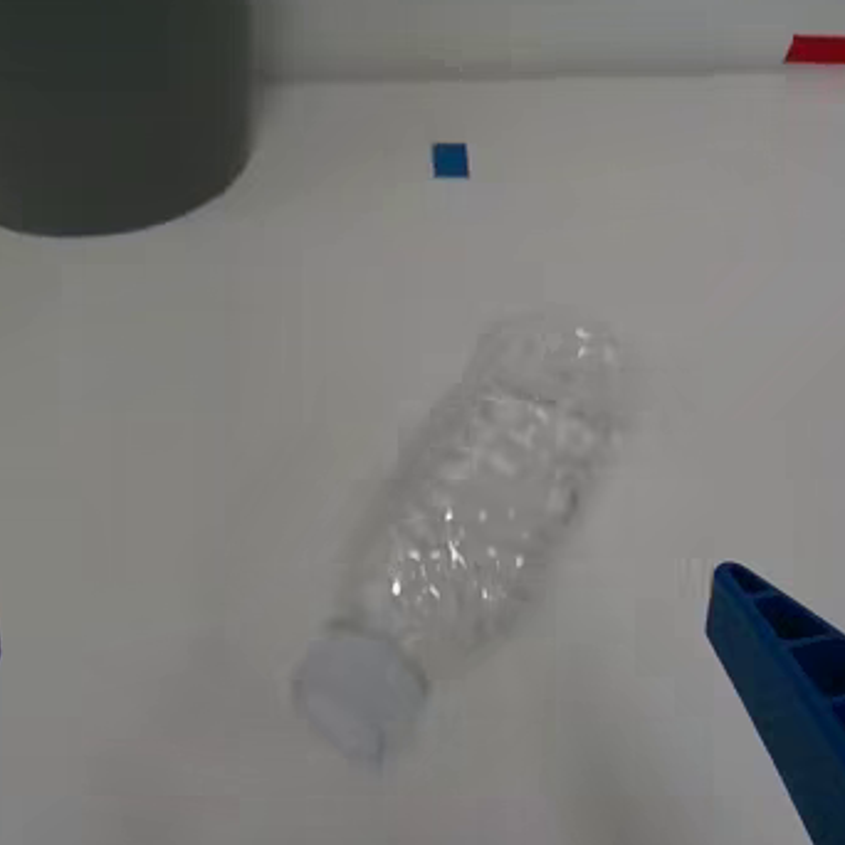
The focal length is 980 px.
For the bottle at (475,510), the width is 6.4 cm.
